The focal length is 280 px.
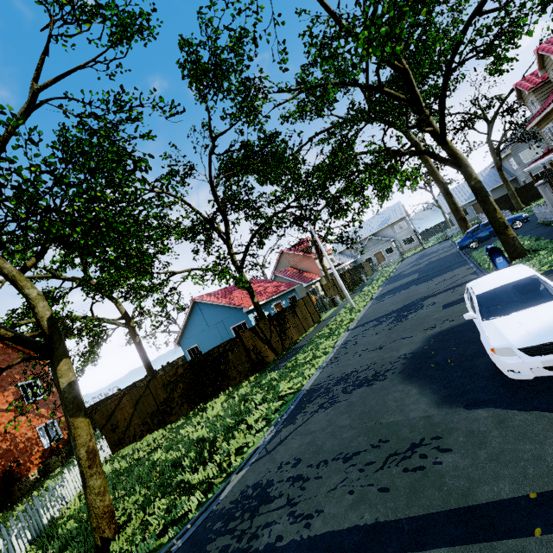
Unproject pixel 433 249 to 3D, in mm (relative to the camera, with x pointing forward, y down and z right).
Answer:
(36219, -3565, 20543)

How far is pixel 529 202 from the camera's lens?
29703mm

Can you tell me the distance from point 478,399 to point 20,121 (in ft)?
30.0

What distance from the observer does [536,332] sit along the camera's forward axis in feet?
15.5

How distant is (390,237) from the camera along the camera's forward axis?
52594 mm

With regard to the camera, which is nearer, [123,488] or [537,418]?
[537,418]

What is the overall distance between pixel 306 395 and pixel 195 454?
12.8 feet

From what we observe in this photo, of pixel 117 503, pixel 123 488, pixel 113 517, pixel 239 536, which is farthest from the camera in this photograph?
pixel 123 488

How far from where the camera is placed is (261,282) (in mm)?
33500

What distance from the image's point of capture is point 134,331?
704 inches

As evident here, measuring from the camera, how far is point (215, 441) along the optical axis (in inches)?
350

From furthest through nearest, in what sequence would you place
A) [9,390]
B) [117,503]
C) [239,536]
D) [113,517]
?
[9,390] → [117,503] → [113,517] → [239,536]

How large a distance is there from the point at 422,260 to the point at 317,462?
29.5 meters

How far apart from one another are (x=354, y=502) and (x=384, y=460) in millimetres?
913

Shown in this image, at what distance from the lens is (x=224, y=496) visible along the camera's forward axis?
6.18 m

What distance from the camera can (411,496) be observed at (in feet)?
12.8

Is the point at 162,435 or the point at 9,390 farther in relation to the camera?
the point at 9,390

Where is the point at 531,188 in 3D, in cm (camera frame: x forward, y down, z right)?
(2942, -933, 2717)

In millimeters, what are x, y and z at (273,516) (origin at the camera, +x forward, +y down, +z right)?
(4836, 4194, -53)

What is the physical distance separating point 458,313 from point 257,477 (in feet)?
27.6

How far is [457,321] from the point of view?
359 inches

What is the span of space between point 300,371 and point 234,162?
1360 centimetres

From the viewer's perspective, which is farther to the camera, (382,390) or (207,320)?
(207,320)
